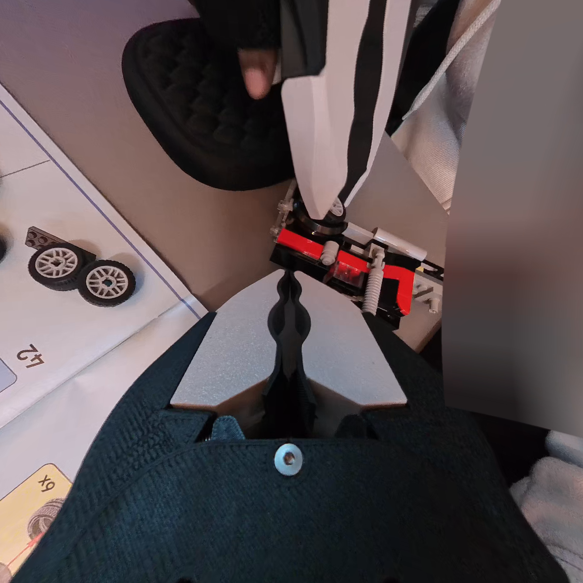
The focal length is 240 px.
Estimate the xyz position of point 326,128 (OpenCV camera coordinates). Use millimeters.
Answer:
(12, -57, 85)

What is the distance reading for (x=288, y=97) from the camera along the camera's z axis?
0.082 m

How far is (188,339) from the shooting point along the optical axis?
8.3 centimetres

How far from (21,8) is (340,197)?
22.8 cm

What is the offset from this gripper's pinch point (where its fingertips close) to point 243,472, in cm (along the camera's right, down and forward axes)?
(-0.9, 4.5, -9.6)

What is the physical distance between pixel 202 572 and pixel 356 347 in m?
0.060

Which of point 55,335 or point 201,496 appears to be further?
point 55,335

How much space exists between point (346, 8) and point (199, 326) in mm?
109

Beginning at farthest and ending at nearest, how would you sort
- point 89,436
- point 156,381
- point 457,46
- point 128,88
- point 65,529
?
1. point 457,46
2. point 128,88
3. point 89,436
4. point 156,381
5. point 65,529

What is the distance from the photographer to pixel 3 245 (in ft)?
0.368

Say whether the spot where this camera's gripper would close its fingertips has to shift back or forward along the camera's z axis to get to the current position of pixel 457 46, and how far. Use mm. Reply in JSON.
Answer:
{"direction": "forward", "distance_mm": 59}

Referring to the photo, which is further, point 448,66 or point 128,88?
point 448,66

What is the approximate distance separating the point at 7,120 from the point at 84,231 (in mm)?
74

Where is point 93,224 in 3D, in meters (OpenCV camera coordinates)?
(-0.103, -0.035, 0.127)

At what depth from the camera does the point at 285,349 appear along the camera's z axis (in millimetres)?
142

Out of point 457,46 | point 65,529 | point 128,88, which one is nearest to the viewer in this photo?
point 65,529

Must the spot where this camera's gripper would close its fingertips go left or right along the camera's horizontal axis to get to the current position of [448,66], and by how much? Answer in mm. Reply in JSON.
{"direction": "right", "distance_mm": 143}

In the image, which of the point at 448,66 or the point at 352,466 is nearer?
the point at 352,466

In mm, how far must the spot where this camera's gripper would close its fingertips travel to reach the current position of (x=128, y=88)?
152

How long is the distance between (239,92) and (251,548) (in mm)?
212

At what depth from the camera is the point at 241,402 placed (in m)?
0.065

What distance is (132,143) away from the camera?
14.8 cm

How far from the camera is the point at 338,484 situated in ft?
0.151

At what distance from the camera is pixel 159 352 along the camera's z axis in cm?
11.9

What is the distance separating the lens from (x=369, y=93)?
10.7 centimetres

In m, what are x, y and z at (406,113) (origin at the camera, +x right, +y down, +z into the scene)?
(0.123, -0.192, 0.263)

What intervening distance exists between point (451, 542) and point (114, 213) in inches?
6.83
